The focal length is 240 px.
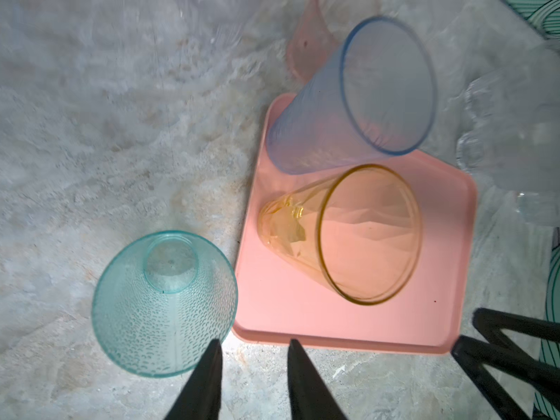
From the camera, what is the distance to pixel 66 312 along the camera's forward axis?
19.2cm

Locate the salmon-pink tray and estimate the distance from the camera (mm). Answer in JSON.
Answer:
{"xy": [433, 291], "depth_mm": 391}

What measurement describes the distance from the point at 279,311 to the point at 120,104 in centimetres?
26.6

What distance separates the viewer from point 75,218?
0.197 meters

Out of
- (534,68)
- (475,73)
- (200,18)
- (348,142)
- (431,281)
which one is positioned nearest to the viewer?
(348,142)

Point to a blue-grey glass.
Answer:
(352, 105)

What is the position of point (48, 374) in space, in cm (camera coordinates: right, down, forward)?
(-20.7, 13.7, 18.5)

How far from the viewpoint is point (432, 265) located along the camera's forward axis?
39.2cm

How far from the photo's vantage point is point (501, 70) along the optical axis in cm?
48.0

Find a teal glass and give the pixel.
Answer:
[163,302]

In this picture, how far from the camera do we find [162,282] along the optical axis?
0.228m

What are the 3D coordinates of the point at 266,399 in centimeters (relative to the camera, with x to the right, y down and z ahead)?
(-1.6, 21.0, 27.4)

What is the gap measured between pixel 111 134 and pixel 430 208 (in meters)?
0.436

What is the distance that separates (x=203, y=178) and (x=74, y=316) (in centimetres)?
17.0

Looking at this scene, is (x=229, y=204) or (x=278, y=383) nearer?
(x=229, y=204)

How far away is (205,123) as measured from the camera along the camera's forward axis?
0.818ft

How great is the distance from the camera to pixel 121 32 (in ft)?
0.709

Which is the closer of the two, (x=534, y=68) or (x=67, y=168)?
(x=67, y=168)

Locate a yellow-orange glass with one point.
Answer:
(342,233)

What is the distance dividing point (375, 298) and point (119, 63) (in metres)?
0.290

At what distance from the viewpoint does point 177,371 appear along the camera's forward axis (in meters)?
0.129
